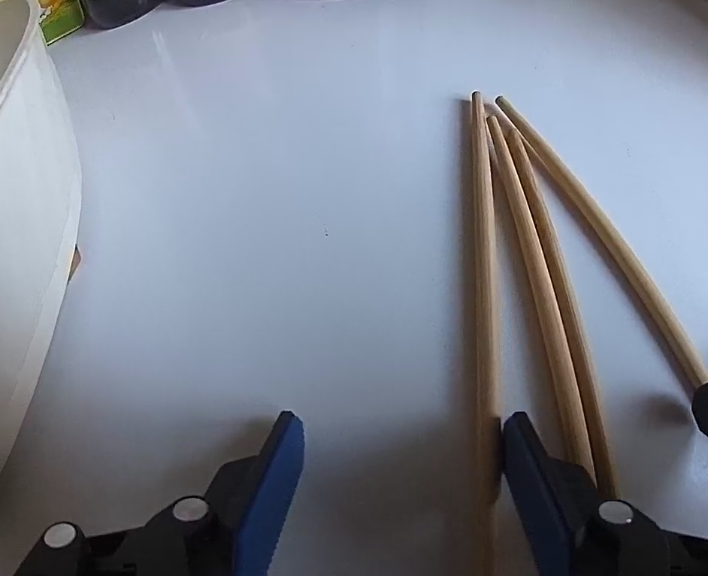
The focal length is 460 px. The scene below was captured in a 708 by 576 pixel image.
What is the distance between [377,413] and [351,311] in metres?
0.033

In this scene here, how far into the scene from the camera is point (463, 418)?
4.89 inches

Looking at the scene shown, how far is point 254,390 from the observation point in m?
0.133

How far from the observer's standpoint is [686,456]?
0.109m

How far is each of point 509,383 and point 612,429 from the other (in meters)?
0.036

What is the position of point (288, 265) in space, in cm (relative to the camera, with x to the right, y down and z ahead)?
(-2.2, -0.8, 15.2)

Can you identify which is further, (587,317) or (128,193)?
(128,193)

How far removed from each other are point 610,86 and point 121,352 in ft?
0.789

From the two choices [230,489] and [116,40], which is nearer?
[230,489]

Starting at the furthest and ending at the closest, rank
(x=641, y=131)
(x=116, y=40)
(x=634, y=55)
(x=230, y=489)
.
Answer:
(x=116, y=40), (x=634, y=55), (x=641, y=131), (x=230, y=489)

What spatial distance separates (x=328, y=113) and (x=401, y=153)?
0.039 meters

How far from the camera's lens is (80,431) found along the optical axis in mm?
131

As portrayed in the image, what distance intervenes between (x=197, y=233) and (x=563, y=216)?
0.435 ft

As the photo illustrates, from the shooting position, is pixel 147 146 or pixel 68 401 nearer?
pixel 68 401

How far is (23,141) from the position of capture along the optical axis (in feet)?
0.355

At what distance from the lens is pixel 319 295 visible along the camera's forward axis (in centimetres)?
14.6

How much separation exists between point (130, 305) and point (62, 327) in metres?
0.033

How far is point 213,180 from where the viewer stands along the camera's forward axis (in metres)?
0.173

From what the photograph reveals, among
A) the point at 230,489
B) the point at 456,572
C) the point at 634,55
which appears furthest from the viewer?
the point at 634,55

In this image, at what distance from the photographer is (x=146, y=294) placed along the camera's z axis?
0.152 m

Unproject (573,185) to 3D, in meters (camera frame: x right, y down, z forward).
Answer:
(0.079, -0.038, 0.151)

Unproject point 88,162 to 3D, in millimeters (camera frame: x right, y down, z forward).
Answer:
(-129, -60, 189)

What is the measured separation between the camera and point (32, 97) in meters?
0.112
